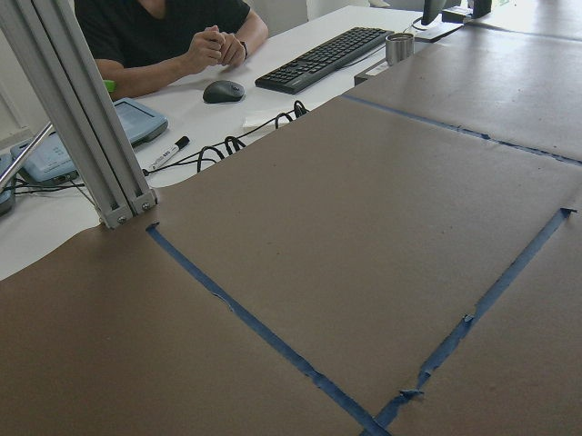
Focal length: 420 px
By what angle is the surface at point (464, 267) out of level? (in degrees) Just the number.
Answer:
0
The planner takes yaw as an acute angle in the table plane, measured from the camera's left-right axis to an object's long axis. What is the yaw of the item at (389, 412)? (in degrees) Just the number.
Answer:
42
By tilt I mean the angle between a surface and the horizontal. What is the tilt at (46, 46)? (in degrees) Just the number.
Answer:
86
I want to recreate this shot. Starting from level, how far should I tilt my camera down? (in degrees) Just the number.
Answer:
38
